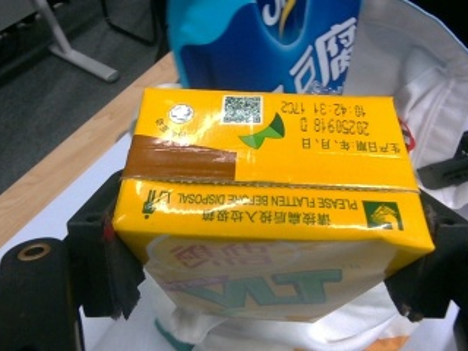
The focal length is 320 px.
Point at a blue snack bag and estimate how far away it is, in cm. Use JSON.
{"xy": [252, 46], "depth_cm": 15.6}
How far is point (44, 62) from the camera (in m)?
1.635
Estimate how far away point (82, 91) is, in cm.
146.5
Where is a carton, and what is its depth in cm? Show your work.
Position in the image: (269, 221)
Opposite edges: (119, 200), (422, 212)
Size in pixels = sqrt((422 - 119)^2 + (212 - 200)^2) = 303 px
Real size ≈ 6.7 cm
Distance from the camera = focal length * real size / size in pixels = 320 * 6.7 / 303 = 7.1 cm
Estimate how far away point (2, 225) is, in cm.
35.4
